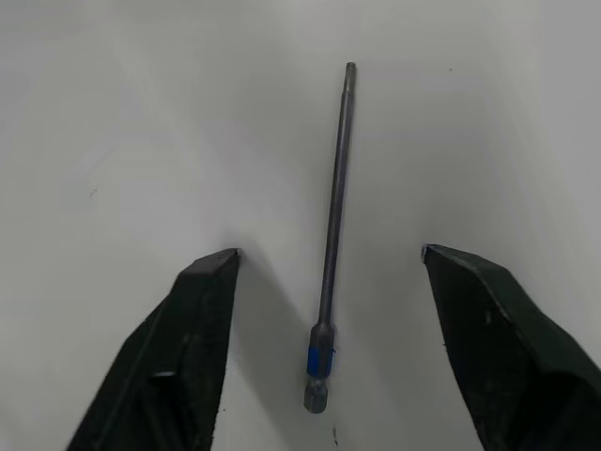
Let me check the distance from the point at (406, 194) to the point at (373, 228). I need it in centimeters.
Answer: 1.3 centimeters
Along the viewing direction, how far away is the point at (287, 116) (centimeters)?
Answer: 10.2 centimeters
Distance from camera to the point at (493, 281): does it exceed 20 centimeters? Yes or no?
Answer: No
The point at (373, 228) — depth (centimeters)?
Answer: 10.4 centimeters
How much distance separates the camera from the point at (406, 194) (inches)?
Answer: 4.1 inches
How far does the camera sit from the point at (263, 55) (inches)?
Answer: 3.9 inches
